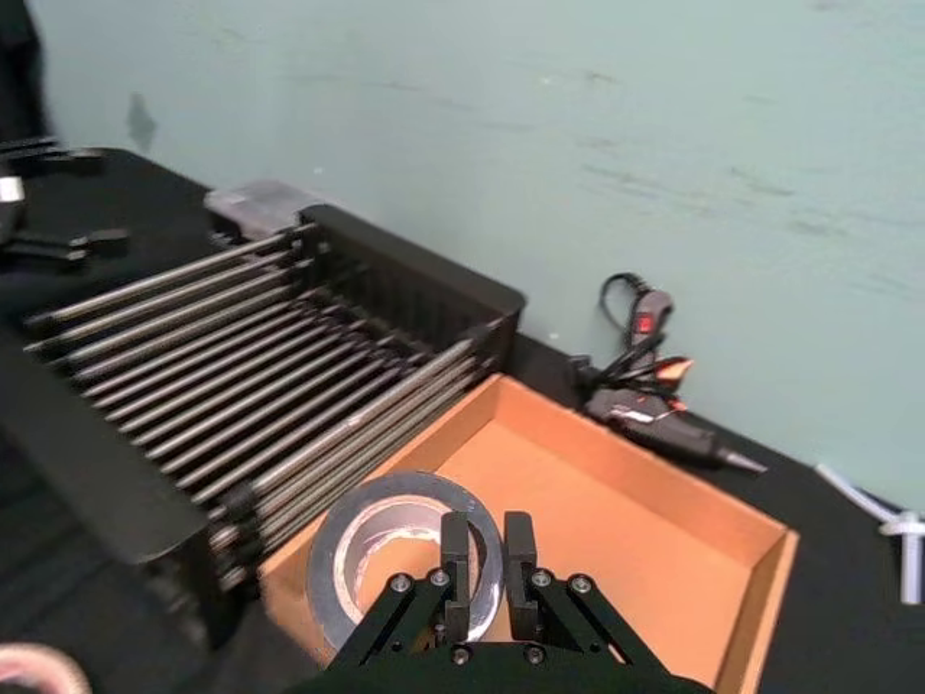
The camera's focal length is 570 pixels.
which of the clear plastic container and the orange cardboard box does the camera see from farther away The clear plastic container.
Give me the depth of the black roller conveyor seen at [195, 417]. 14.8 in.
